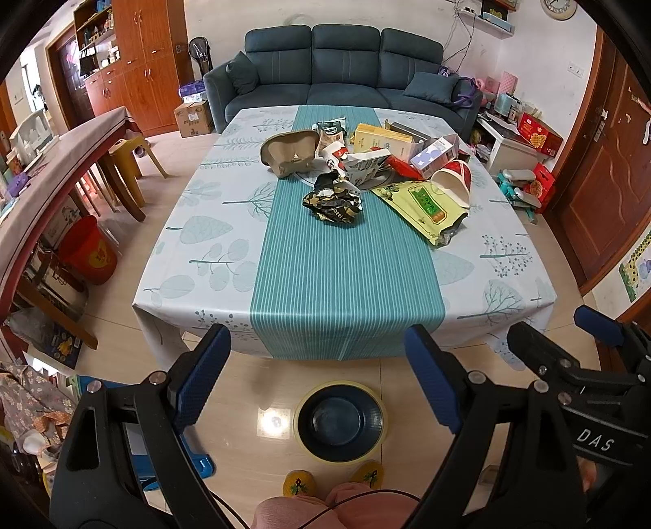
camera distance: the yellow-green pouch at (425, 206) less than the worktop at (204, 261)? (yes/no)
No
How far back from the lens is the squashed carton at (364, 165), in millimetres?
352 millimetres
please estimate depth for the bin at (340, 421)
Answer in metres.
0.709 metres
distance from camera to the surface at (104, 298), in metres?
0.973 metres
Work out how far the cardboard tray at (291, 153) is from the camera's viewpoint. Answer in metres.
0.371 metres
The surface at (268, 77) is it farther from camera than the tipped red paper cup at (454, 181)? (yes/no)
Yes
